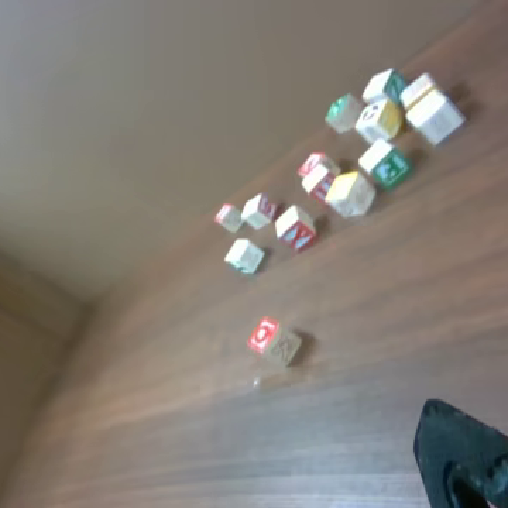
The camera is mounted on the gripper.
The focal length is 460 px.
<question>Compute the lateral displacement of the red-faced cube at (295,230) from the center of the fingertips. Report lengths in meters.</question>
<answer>0.102m right</answer>
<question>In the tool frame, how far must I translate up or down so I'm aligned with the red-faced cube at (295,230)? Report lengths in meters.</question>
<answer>0.108m down</answer>
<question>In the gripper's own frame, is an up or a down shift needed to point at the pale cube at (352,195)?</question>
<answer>down</answer>
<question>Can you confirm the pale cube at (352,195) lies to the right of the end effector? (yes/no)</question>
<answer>yes</answer>
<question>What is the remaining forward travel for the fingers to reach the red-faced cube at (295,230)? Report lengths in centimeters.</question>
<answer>37.8cm</answer>
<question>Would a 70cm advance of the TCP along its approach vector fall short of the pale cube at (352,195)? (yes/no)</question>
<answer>no</answer>
